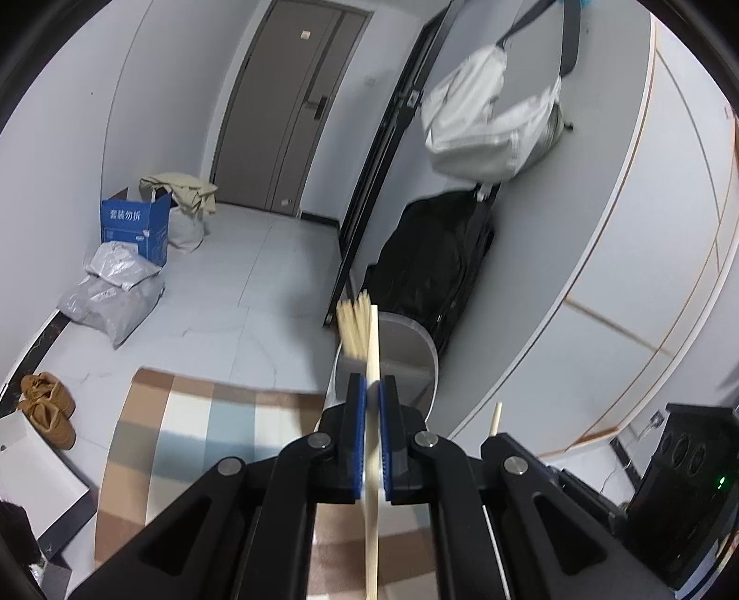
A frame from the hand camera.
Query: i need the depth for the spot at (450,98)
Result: About 39.6 centimeters.
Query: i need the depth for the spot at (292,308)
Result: About 126.3 centimeters.
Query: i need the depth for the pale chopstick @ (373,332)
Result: About 13.9 centimeters.
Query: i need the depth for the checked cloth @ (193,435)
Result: About 26.8 centimeters.
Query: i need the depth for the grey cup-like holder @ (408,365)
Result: About 30.5 centimeters.
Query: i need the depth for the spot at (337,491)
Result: About 6.0 centimeters.
